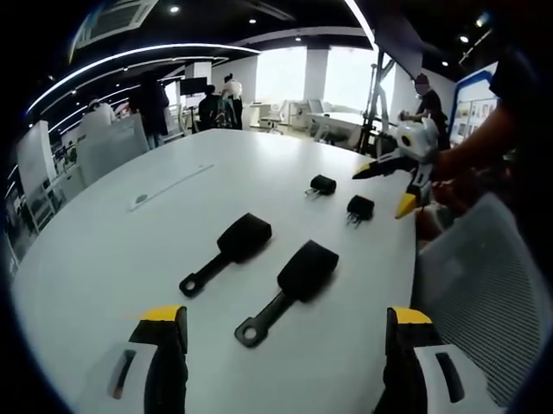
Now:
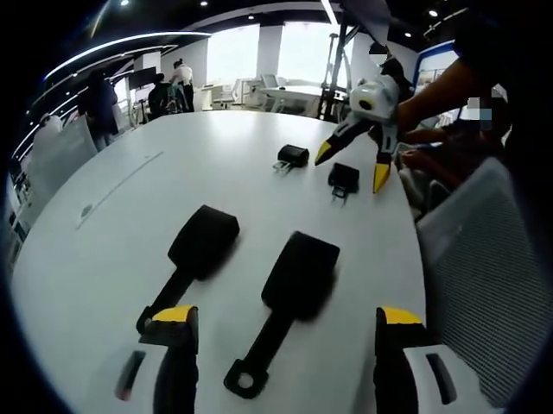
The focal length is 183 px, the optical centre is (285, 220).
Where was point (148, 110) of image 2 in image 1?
[197, 118]
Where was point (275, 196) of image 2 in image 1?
[303, 214]
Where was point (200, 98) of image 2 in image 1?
[248, 114]
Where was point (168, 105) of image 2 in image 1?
[218, 117]
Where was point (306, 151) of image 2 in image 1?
[333, 182]
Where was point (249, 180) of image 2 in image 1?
[285, 200]
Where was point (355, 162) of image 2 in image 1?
[373, 194]
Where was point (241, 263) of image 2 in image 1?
[268, 257]
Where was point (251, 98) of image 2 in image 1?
[298, 120]
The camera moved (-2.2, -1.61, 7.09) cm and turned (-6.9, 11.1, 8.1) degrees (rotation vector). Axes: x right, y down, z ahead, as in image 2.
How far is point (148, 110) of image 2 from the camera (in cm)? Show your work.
Match in image 1: (197, 118)
Lens distortion: too large to triangulate
Depth by eye ≈ 177.5 cm
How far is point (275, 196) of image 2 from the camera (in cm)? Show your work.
Match in image 1: (303, 214)
Lens distortion: small
Without the rotation = (303, 214) rotated by (6.9, -11.1, -8.1) degrees = (265, 192)
Disparity in x = 265 − 275 = -10 px
Pixels from centre = 265 − 285 = -20 px
Depth = (focal length × move right − pixels from centre × move ahead) ÷ disparity = (183 × (-2.2) − (-20) × 7.09) ÷ (-10) = (-402.6 − (-141.8)) ÷ (-10) = -260.8 ÷ (-10) = 26.1 cm
